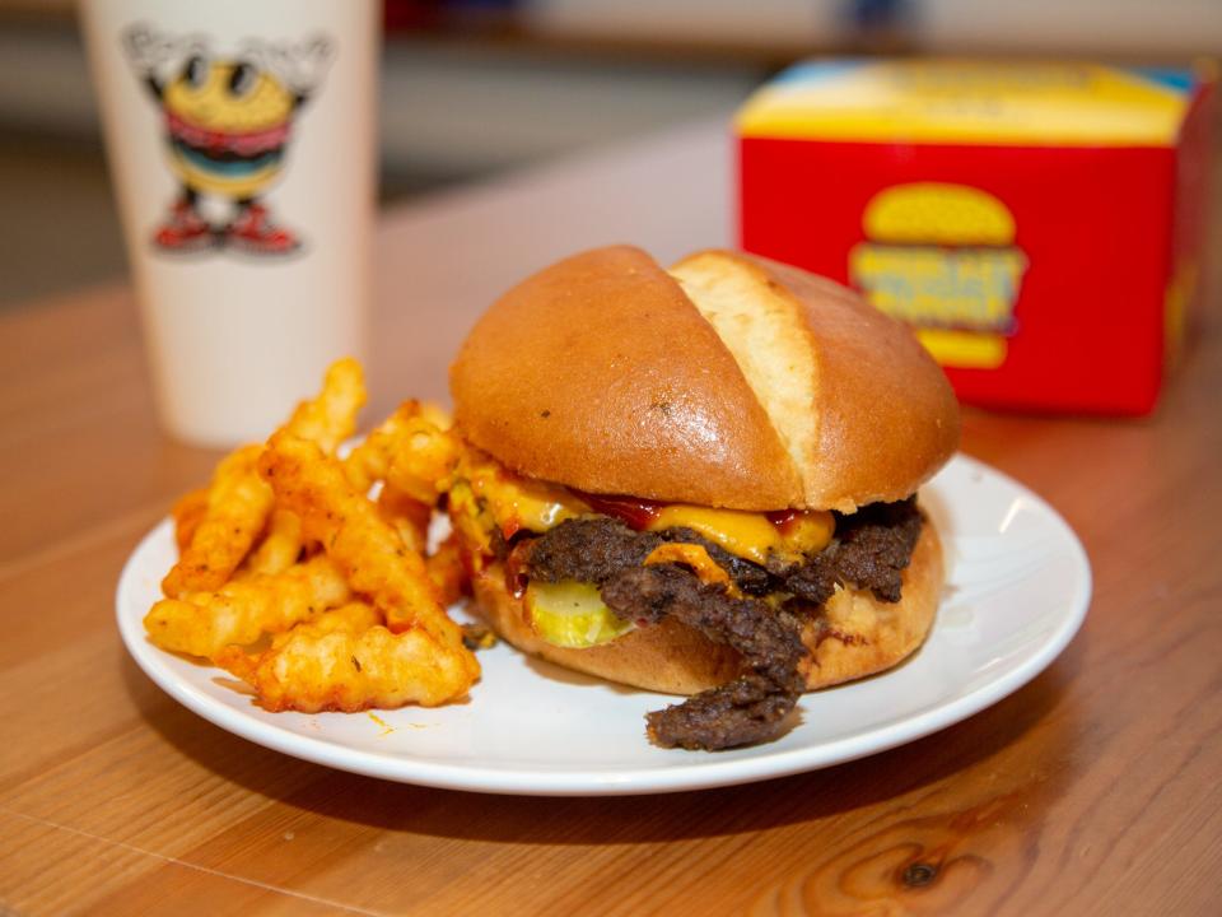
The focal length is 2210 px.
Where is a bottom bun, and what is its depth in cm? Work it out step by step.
Pixel: (709, 662)
Edges: (511, 643), (931, 624)
Span in pixels = sqrt((931 - 511)**2 + (643 - 624)**2) = 420 px
True span ~ 9.5 cm
Depth = focal length * true span / span in pixels = 2210 * 9.5 / 420 = 50.0 cm
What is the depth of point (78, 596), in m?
0.584
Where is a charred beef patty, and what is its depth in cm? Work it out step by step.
Pixel: (723, 613)
Edges: (517, 567), (899, 597)
Span in pixels = sqrt((899 - 517)**2 + (597 - 567)**2) = 383 px
True span ~ 8.3 cm
Depth = focal length * true span / span in pixels = 2210 * 8.3 / 383 = 47.9 cm
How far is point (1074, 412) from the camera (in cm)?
72.1
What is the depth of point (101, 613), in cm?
57.3
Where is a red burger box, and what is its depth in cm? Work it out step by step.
Pixel: (996, 213)
Edges: (740, 133), (1202, 274)
Span in pixels = sqrt((1202 - 740)**2 + (274 - 133)**2) = 483 px
True span ~ 15.5 cm
Depth = focal length * true span / span in pixels = 2210 * 15.5 / 483 = 70.9 cm
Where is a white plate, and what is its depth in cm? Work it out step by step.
Pixel: (606, 724)
Edges: (178, 701), (1080, 617)
Span in pixels = sqrt((1080 - 178)**2 + (701 - 617)**2) = 906 px
True span ~ 20.0 cm
Depth = focal length * true span / span in pixels = 2210 * 20.0 / 906 = 48.8 cm
